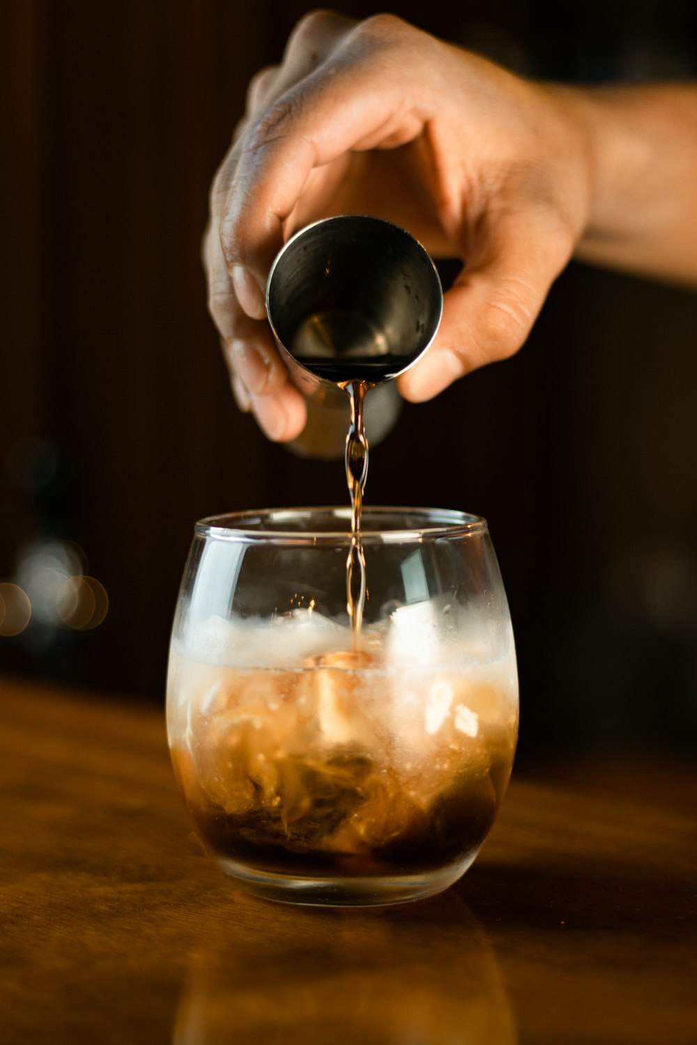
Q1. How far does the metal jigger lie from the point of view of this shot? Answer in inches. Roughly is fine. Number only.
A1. 19

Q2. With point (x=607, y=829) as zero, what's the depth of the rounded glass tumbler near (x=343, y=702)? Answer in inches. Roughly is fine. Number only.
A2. -3

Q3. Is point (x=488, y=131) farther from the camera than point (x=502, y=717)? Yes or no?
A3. yes

